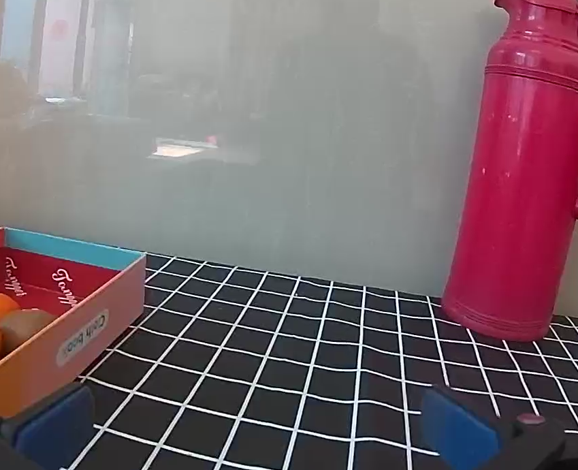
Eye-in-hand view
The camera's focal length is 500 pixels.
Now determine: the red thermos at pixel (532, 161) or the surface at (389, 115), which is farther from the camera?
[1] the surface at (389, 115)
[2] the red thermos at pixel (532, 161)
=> 1
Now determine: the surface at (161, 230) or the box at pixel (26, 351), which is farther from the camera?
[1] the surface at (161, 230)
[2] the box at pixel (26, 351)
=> 1
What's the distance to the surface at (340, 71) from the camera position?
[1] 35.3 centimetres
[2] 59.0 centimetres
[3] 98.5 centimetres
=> 2
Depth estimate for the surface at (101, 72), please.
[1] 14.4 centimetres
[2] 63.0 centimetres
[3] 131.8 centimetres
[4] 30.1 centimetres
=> 2
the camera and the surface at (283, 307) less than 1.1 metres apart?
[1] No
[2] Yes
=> 2
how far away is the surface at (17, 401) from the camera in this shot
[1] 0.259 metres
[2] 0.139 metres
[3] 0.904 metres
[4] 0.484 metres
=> 1
